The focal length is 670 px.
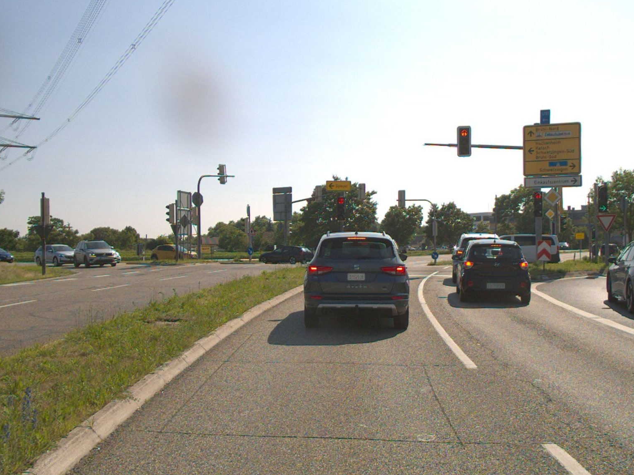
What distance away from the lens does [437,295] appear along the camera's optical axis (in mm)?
17870

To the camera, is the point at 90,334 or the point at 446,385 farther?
the point at 90,334

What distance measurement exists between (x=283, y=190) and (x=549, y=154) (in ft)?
105

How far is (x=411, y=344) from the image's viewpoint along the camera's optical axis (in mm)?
9758

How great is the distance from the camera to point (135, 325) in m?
9.52

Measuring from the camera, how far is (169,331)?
8986 millimetres

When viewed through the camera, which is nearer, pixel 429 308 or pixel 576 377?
pixel 576 377

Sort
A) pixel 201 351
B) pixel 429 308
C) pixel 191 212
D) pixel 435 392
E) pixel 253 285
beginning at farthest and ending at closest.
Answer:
1. pixel 191 212
2. pixel 253 285
3. pixel 429 308
4. pixel 201 351
5. pixel 435 392

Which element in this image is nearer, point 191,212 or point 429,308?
point 429,308

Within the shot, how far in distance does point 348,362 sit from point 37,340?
468 cm

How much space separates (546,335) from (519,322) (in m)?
1.76

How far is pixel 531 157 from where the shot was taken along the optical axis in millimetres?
30889

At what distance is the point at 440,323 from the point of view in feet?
39.4

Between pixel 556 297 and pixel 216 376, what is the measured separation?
12622mm

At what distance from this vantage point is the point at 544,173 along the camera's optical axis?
3068 centimetres

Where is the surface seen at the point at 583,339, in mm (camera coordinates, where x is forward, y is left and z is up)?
(10367, -4106, -1499)

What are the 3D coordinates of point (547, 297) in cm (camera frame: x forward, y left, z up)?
(1751, -600, -149)

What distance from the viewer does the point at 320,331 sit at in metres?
11.0

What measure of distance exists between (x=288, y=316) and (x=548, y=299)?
24.5 ft

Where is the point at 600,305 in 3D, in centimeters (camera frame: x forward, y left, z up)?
(1559, -659, -151)

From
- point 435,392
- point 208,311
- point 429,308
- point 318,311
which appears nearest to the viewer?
point 435,392

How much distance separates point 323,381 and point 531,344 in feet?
13.3

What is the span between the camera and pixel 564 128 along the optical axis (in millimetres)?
30351
